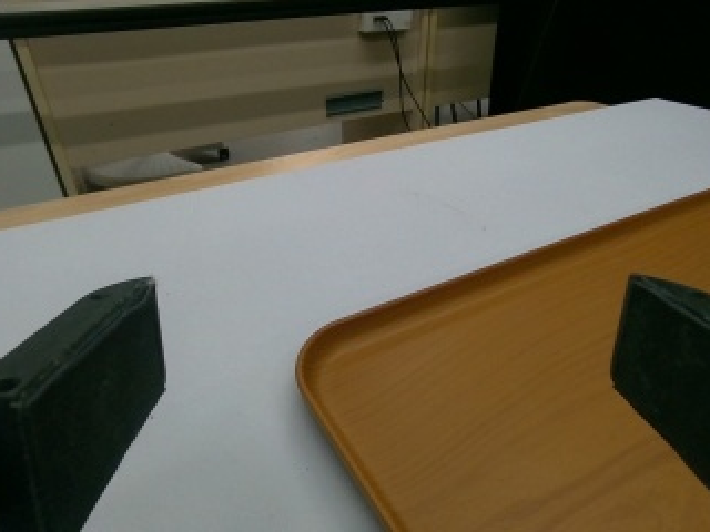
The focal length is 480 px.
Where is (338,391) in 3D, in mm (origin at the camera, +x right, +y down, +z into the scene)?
(-7, 53, 204)

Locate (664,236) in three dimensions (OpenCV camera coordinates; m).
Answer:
(0.198, -0.019, 0.315)

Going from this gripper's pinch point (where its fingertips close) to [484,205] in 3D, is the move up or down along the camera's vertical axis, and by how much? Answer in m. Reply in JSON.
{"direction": "up", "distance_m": 0.053}

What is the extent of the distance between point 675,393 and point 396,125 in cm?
169.4

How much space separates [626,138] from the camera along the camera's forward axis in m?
0.495

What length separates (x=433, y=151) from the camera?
0.465 metres

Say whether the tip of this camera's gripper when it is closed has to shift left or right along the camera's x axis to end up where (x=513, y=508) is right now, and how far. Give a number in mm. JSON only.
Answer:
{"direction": "right", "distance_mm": 47}

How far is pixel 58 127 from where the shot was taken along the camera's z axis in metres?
1.182

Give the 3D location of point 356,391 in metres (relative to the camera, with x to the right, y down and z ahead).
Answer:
(0.000, 0.053, 0.204)

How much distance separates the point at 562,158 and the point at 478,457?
35.1cm

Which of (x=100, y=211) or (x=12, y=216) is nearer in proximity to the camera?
(x=100, y=211)

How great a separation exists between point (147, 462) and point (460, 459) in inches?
4.57

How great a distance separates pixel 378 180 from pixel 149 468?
29.0cm

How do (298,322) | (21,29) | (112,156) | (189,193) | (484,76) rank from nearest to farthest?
(298,322) < (189,193) < (21,29) < (112,156) < (484,76)

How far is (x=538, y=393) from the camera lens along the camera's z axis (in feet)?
0.668

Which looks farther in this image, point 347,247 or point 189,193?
point 189,193

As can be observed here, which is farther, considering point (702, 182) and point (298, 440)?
point (702, 182)

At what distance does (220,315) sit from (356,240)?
0.108m

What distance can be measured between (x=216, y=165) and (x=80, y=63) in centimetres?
89.9

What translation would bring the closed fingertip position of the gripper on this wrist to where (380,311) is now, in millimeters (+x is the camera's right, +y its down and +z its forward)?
(7, 15, 121)

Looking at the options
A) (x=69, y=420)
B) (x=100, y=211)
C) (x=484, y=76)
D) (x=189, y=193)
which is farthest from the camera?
(x=484, y=76)

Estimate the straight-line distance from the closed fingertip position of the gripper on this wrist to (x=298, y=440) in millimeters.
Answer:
98

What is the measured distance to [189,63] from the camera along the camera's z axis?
1258mm

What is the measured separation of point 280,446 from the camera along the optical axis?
183mm

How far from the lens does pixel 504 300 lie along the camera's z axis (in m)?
0.258

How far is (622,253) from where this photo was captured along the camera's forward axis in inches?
11.72

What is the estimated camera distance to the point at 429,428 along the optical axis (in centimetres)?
18.8
